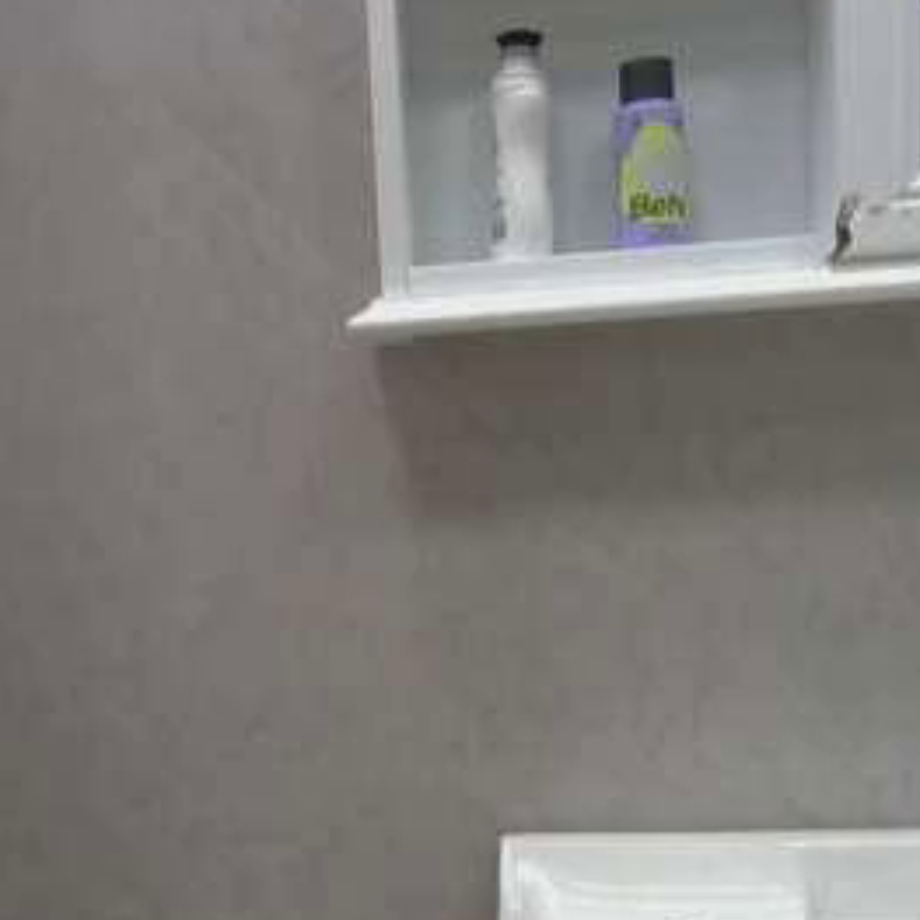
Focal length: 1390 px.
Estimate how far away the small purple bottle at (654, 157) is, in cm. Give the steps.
Actual size: about 11.8 cm
Endpoints: (654, 57), (654, 246)
Size in pixels = 246 - 57 = 189 px
Distance = focal length * actual size / size in pixels = 1390 * 11.8 / 189 = 86.8 cm
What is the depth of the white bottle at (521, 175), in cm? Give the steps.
Actual size: about 14.6 cm
Endpoints: (521, 29), (521, 257)
Size in pixels = 257 - 29 = 228 px
Distance = focal length * actual size / size in pixels = 1390 * 14.6 / 228 = 89.0 cm
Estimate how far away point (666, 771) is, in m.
1.019
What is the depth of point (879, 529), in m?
0.963
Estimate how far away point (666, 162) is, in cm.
88.0
